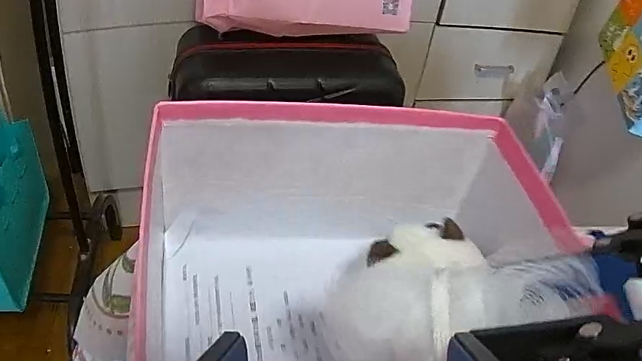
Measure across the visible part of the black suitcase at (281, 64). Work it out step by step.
Actual size ≈ 34.6 cm
Edge pixels: (173, 62), (397, 68)
Size in pixels = √((397 − 173)² + (68 − 62)²) = 224 px
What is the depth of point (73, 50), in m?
0.832
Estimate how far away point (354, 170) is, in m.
0.322
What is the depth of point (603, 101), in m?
1.046
